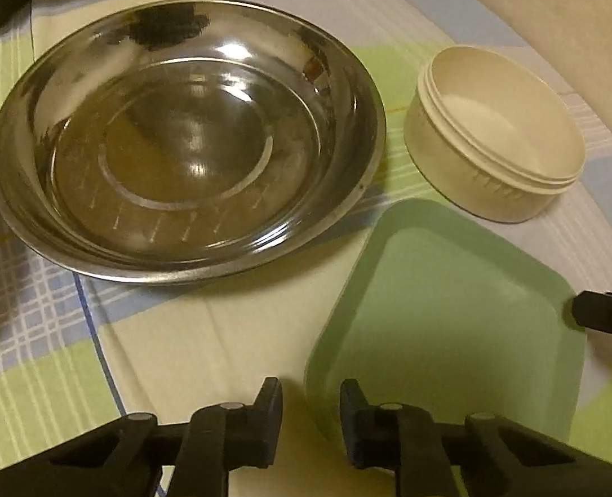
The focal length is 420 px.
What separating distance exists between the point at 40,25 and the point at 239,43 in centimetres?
19.7

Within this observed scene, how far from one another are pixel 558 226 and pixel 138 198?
26.4 centimetres

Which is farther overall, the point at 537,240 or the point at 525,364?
the point at 537,240

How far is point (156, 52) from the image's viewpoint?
9.62 inches

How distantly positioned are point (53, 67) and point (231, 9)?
4.78 inches

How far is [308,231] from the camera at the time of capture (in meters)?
0.17

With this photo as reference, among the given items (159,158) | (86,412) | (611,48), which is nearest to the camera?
(86,412)

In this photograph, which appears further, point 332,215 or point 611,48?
point 611,48

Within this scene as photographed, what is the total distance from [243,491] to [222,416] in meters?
0.09

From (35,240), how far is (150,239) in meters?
0.06

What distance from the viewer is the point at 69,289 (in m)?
0.18

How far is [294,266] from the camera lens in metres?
0.20

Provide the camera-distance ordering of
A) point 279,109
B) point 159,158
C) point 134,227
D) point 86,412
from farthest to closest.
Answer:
point 279,109
point 159,158
point 134,227
point 86,412

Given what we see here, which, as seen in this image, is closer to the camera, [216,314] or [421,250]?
[216,314]

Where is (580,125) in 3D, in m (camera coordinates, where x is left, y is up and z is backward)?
(-0.257, 0.123, -0.324)

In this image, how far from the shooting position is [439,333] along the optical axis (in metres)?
0.20

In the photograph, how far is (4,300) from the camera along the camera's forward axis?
173mm

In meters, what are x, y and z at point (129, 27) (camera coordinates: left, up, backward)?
(0.116, 0.149, -0.235)

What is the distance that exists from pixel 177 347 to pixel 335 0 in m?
0.33

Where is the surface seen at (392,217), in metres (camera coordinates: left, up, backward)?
(-0.045, 0.016, -0.216)

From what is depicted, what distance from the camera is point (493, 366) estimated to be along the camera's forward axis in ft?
0.64

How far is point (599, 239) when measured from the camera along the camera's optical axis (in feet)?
0.84

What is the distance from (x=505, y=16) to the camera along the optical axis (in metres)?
0.40
